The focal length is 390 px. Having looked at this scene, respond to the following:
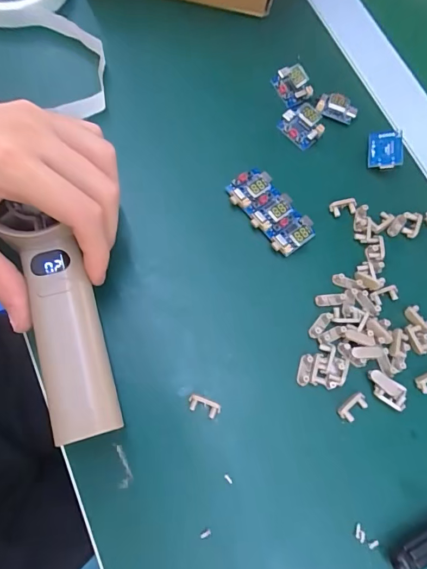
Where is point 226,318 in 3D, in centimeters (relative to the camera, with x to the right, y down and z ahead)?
(0.8, 2.3, 25.3)

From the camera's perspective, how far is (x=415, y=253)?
27.3cm

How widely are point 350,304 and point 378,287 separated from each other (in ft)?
0.066

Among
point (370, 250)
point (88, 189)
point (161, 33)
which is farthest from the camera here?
point (161, 33)

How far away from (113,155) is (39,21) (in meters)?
0.178

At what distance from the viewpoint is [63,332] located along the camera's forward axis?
20.0 cm

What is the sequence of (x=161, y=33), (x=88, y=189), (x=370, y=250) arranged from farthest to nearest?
(x=161, y=33), (x=370, y=250), (x=88, y=189)

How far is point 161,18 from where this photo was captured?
12.01 inches

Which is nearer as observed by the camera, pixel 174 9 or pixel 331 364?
pixel 331 364

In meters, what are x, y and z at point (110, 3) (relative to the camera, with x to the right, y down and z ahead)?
(-0.085, -0.229, 0.321)

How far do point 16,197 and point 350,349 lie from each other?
0.205 meters

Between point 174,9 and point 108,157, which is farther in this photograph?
point 174,9

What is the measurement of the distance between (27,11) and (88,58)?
0.052m

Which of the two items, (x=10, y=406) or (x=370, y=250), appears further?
(x=10, y=406)

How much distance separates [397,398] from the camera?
0.780 ft

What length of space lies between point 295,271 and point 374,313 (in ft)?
0.186

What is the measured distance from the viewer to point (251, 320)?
25.3 cm

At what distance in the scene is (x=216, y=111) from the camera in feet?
0.966

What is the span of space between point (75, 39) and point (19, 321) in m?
0.231

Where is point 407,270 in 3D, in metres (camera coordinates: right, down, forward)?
(0.130, -0.009, 0.268)

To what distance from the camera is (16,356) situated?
34.2 centimetres

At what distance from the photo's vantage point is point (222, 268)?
0.263 m

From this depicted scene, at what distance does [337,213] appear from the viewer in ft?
0.907
